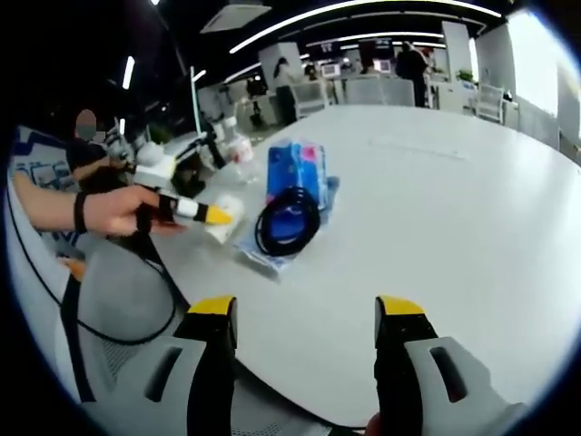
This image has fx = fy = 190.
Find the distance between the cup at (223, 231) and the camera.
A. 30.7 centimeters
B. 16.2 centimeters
A. 30.7 centimeters
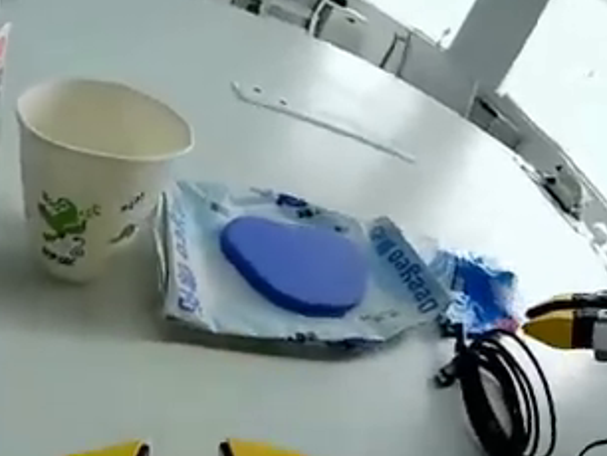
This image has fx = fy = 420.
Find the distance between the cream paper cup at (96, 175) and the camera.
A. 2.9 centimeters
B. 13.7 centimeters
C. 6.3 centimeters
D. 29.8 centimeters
B. 13.7 centimeters
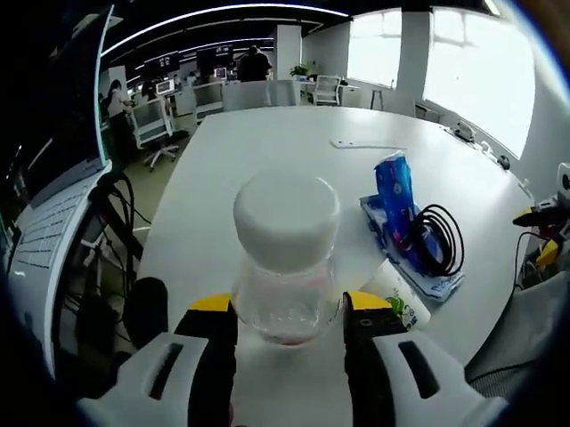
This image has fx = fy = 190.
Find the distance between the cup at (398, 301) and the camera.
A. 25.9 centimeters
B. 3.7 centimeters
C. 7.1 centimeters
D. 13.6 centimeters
D. 13.6 centimeters
